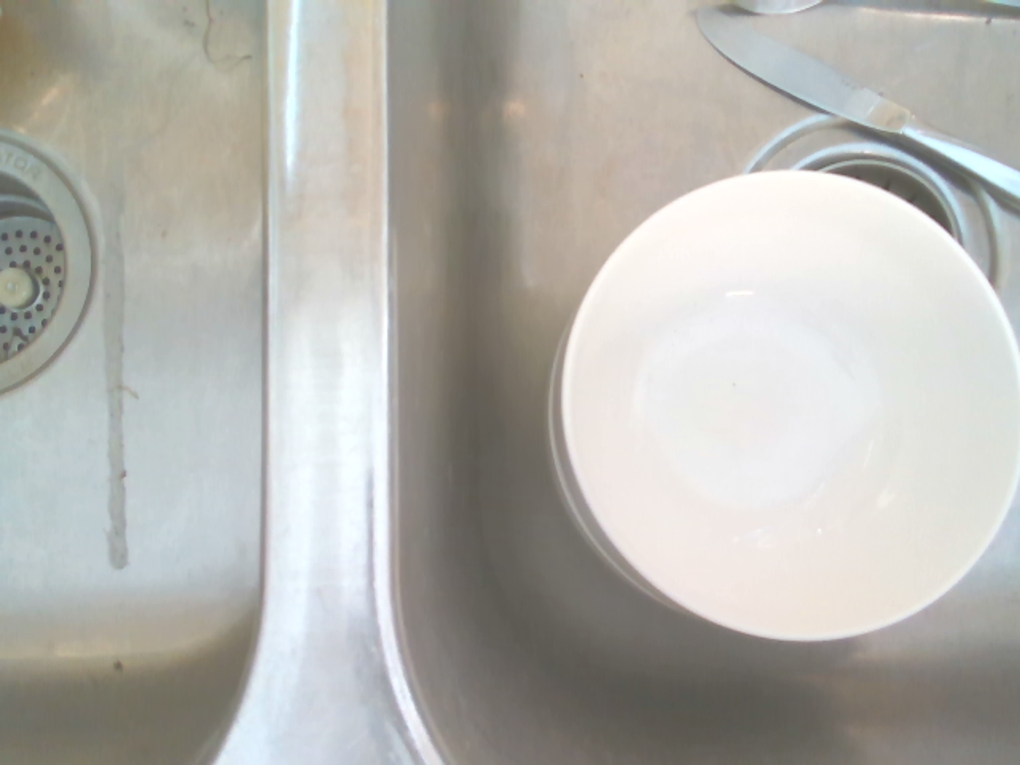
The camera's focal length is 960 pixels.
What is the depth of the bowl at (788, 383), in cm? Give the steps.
Physical size ≈ 15.1 cm
Edge pixels: (785, 172), (785, 638)
Size in pixels = 638 - 172 = 466 px
Distance from the camera = focal length * physical size / size in pixels = 960 * 15.1 / 466 = 31.1 cm
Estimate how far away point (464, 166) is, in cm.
41.0
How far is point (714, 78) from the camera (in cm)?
42.1
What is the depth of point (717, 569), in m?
0.32
